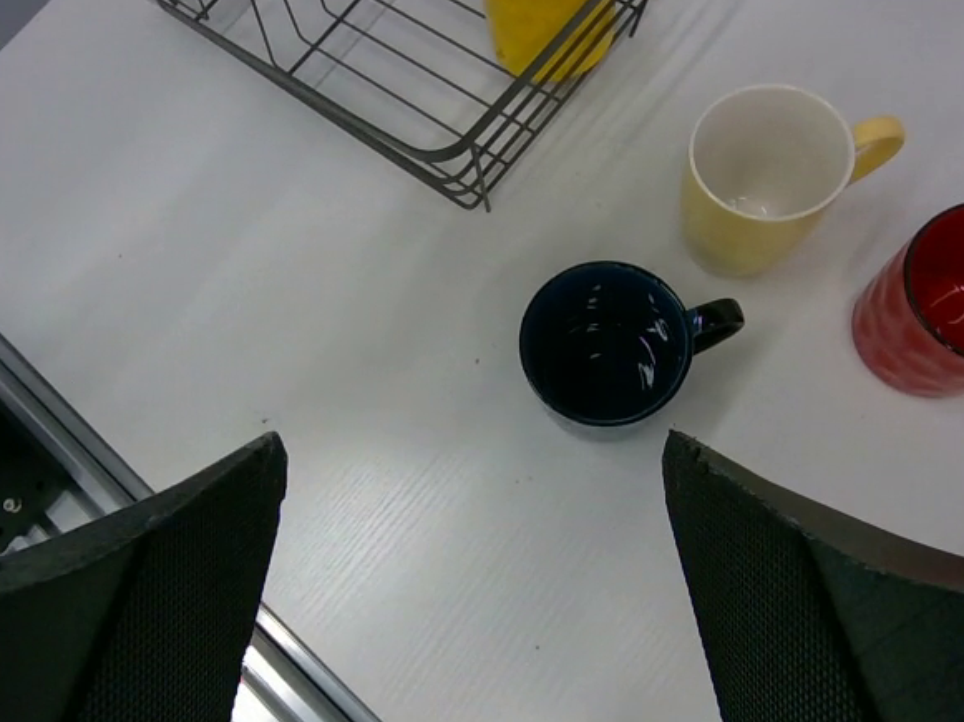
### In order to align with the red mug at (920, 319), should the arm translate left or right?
right

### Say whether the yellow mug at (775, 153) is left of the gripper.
no

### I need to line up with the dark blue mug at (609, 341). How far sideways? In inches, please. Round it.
3 in right

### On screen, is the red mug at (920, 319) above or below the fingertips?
above

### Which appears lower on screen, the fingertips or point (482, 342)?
the fingertips

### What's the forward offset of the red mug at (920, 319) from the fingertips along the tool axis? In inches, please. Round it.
5 in

